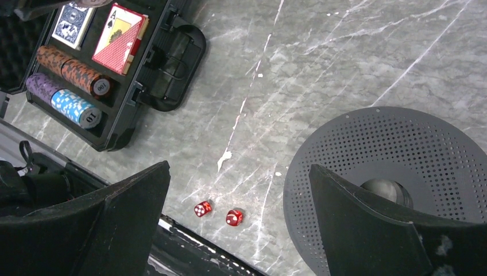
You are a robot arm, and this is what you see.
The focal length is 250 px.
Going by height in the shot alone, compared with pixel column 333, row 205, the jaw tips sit higher.
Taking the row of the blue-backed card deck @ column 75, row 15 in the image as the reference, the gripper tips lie below it.
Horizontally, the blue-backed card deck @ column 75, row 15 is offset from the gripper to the left.
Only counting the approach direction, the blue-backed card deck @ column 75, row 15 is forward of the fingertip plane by 13 inches.
